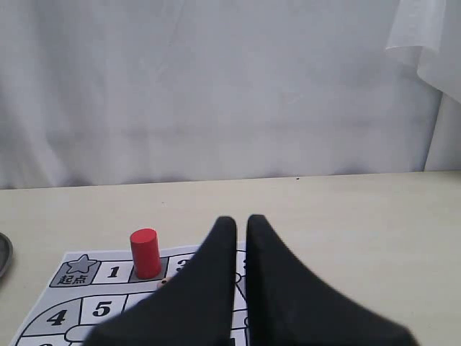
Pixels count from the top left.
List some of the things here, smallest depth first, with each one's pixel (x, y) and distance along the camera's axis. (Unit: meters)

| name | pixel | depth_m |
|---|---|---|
| red cylinder | [144, 245] | 0.448 |
| white curtain | [425, 34] | 0.617 |
| white curtain | [92, 91] | 0.669 |

